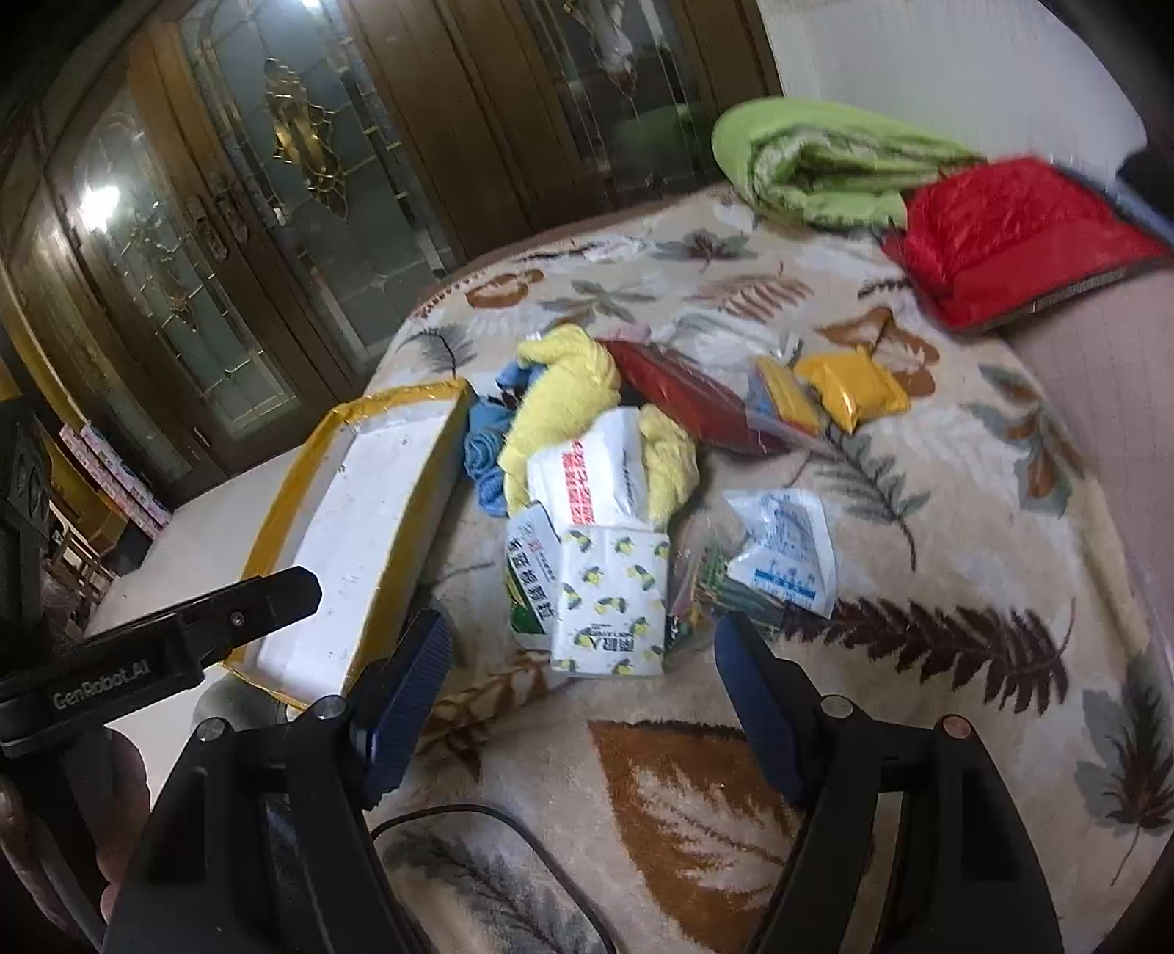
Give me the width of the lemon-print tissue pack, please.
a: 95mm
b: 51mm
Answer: b: 51mm
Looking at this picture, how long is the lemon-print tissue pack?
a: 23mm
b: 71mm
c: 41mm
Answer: b: 71mm
